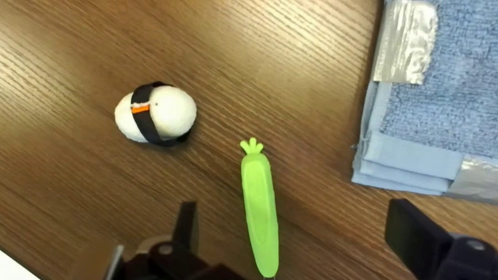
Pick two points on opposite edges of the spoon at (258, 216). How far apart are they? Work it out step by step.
Real span: about 2.2 cm
Edges: (245, 218), (276, 214)
Apparent span = sqrt((276 - 245)^2 + (218 - 214)^2) = 31 px
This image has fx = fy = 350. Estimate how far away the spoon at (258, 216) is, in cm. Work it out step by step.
Depth = focal length * real span / apparent span = 350 * 2.2 / 31 = 24.8 cm
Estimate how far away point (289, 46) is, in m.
0.245
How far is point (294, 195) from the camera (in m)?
0.257
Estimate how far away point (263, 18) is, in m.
0.246
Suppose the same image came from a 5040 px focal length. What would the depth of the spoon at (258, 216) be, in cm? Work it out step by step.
Depth = focal length * real span / apparent span = 5040 * 2.2 / 31 = 357.7 cm
